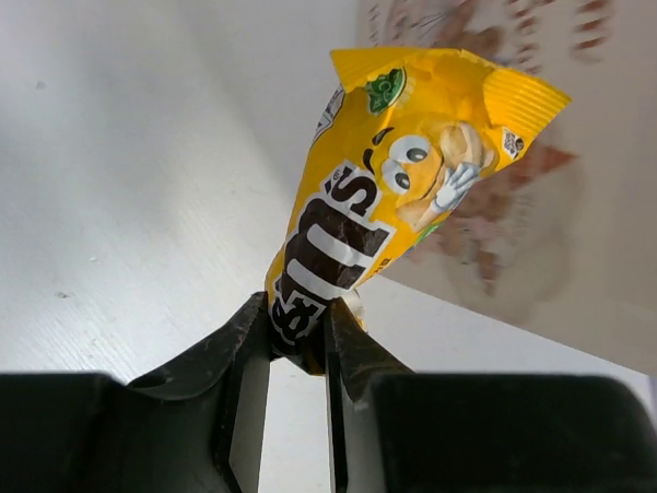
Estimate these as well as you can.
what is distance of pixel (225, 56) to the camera ~0.299 metres.
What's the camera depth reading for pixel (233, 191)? ~0.317 metres.
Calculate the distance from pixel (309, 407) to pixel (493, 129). ~0.324 metres.
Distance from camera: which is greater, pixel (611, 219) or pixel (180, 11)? Pixel (180, 11).
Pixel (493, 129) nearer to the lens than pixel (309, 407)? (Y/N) Y.
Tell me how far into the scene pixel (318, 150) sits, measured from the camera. ~0.129 metres.
